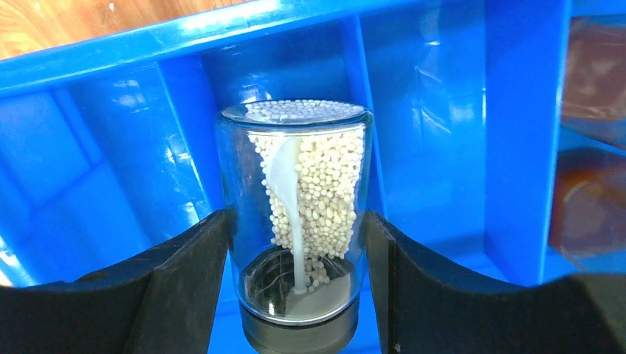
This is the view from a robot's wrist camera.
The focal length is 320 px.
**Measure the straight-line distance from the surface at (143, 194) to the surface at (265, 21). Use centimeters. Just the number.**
16

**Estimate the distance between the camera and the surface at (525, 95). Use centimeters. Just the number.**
16

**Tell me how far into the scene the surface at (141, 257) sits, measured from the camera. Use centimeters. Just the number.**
9

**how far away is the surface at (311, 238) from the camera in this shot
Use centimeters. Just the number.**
12

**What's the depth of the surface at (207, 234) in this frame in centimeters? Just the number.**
11

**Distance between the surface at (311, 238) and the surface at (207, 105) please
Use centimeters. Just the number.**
10

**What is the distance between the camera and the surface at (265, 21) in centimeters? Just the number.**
10

